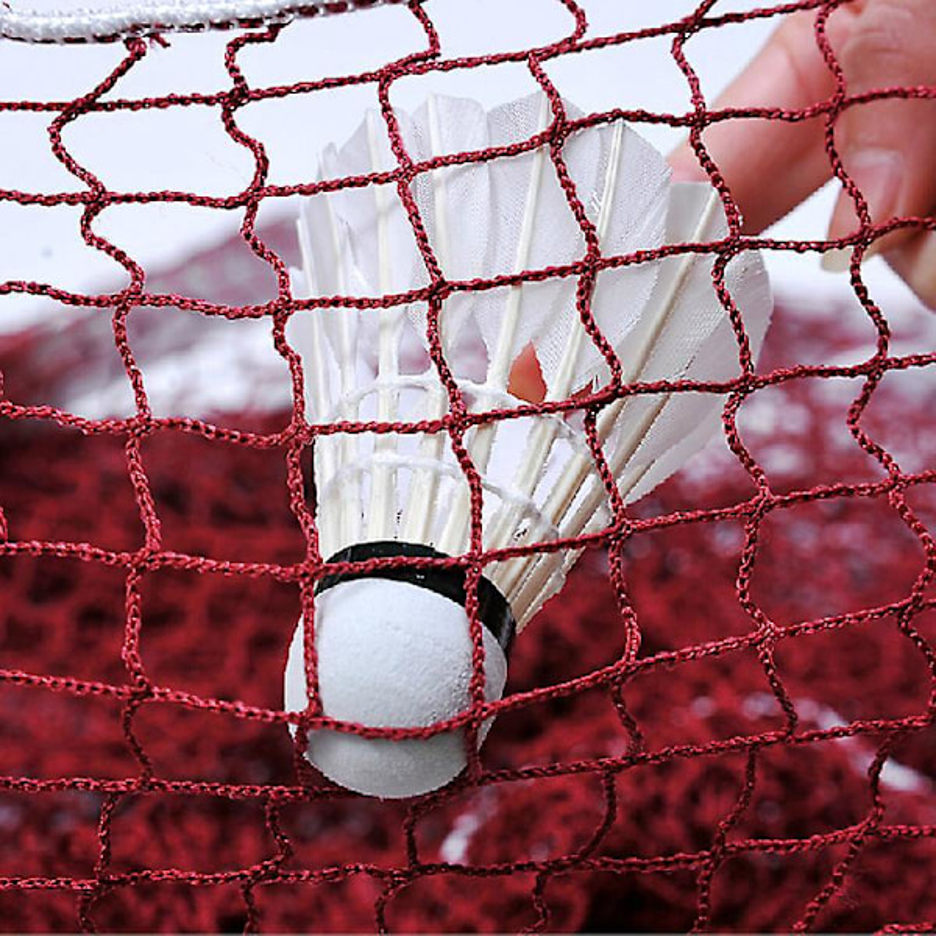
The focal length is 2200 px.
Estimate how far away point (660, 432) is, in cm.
28.2
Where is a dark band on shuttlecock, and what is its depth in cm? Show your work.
Pixel: (428, 579)
Edges: (340, 549), (512, 613)
Size in the image = sqrt((512 - 340)^2 + (613 - 549)^2) = 184 px
Real size ≈ 2.2 cm
Depth = focal length * real size / size in the image = 2200 * 2.2 / 184 = 26.3 cm
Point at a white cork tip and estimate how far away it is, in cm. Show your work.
Pixel: (390, 684)
Edges: (387, 579), (393, 797)
Size in the image = sqrt((393 - 387)^2 + (797 - 579)^2) = 218 px
Real size ≈ 2.5 cm
Depth = focal length * real size / size in the image = 2200 * 2.5 / 218 = 25.2 cm
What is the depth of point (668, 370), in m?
0.281
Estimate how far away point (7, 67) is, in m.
0.302
